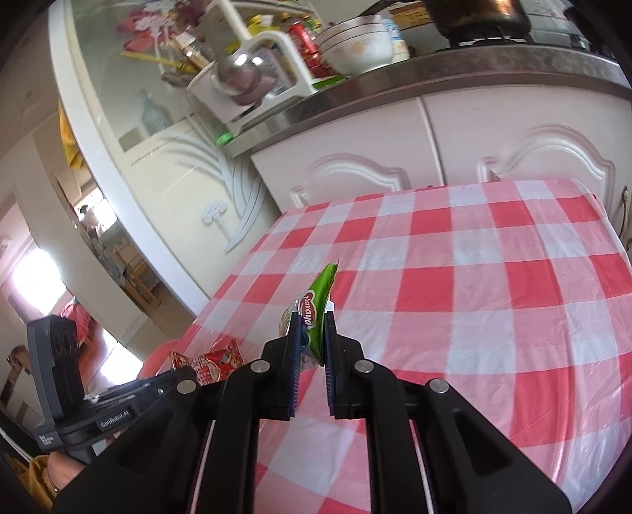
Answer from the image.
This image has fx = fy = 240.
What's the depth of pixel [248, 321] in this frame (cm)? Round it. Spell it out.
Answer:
Thirty centimetres
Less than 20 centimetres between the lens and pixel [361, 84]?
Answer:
No
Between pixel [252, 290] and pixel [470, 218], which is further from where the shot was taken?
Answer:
Pixel [252, 290]
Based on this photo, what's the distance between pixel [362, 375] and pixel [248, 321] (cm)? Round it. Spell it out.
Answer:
Twenty-five centimetres
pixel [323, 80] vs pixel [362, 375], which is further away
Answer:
Pixel [323, 80]
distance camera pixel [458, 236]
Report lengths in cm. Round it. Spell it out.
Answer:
Twenty-four centimetres
